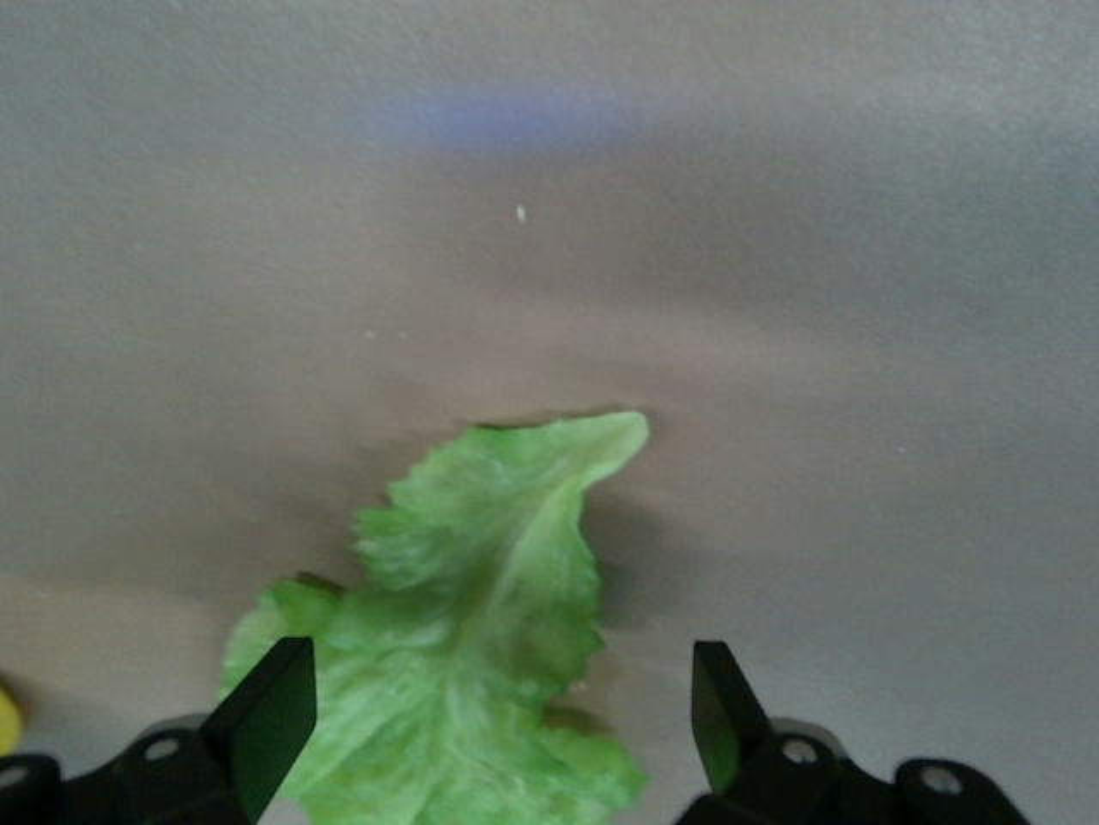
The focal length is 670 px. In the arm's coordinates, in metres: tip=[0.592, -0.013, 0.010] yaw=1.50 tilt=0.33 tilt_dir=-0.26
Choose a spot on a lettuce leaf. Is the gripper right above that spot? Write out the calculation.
Lettuce leaf: at (474, 635)
Spot straight below the gripper: (510, 657)
Gap right in the image ≈ -0.009 m
Gap up in the image ≈ 0.008 m
Image right, in the arm's axes = (cos(yaw), sin(yaw)) = (cos(1.50), sin(1.50)) = (0.071, 0.997)
Image up, in the arm's axes = (-sin(yaw), cos(yaw)) = (-0.997, 0.071)
Move = gap right × image right + gap up × image up = -0.009 × (0.071, 0.997) + 0.008 × (-0.997, 0.071) = (-0.009, -0.008) m
Target = tip + move = (0.592, -0.013) + (-0.009, -0.008) = (0.583, -0.021) m
Distance to move = √((-0.009)² + (-0.008)²) = 0.012 m
Lined up (within 0.02 m)? 0.012 < 0.02, so yes
